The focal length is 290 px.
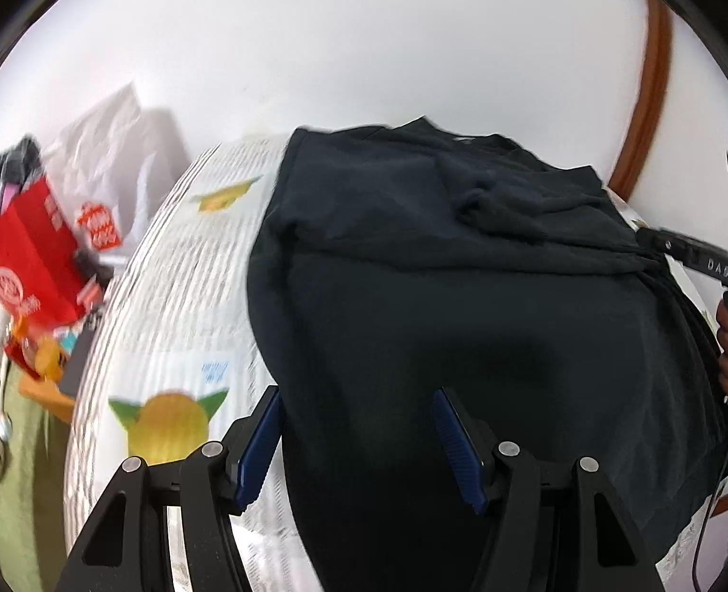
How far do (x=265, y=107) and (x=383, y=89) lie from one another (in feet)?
0.624

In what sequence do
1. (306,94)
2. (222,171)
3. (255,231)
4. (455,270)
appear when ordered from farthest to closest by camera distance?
(306,94), (222,171), (255,231), (455,270)

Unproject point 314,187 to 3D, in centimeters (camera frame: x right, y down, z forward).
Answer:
(-4.2, -9.3, 23.7)

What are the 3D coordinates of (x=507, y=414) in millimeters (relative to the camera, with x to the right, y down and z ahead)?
(75, 61, 132)

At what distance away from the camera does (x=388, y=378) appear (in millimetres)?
143

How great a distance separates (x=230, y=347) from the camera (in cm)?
16.2

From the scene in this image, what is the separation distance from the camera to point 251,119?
395 millimetres

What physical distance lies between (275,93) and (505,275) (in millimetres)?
427

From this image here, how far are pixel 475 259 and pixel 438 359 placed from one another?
0.296 ft

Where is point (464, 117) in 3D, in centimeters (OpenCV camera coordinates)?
(17.9, -32.3, 43.5)

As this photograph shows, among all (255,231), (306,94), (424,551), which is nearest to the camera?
(424,551)

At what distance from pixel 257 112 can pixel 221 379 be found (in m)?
0.430

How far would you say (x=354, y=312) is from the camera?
16.9cm

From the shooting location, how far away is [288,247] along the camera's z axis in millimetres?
199

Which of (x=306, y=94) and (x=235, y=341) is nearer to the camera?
(x=235, y=341)

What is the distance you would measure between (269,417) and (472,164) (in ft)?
1.183

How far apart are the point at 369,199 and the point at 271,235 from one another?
8.1 cm

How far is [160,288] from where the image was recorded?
188 mm

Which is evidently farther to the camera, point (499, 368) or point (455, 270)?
point (455, 270)

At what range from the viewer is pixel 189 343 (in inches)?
6.33

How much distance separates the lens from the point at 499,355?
0.507ft

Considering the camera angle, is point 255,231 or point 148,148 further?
point 148,148

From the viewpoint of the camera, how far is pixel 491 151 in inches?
15.86
